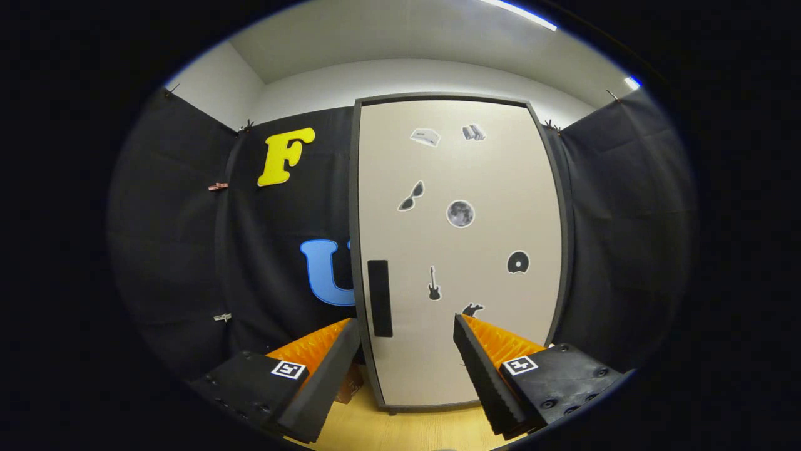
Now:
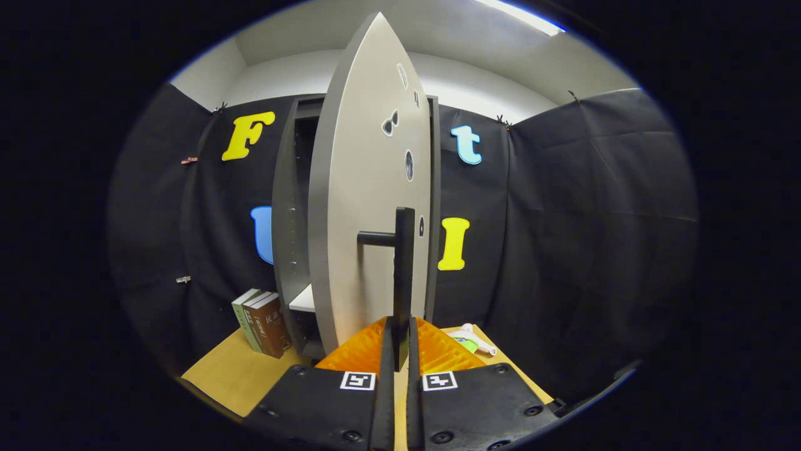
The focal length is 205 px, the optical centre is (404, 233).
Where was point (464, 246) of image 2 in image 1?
hidden
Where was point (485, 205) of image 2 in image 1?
hidden
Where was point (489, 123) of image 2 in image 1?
[540, 129]
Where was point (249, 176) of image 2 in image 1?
[294, 205]
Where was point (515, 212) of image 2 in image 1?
[582, 221]
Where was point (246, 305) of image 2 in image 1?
hidden
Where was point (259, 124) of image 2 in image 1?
[297, 142]
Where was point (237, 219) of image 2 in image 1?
[284, 254]
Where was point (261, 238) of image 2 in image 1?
[317, 275]
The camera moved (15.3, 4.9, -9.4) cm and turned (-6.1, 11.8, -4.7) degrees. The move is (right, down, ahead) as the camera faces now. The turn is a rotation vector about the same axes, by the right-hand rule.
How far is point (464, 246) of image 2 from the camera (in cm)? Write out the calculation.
In image 1: hidden, so can't triangulate
Depth ≈ 108.2 cm
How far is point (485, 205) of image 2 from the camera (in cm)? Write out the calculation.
In image 1: hidden, so can't triangulate
Depth ≈ 108.8 cm
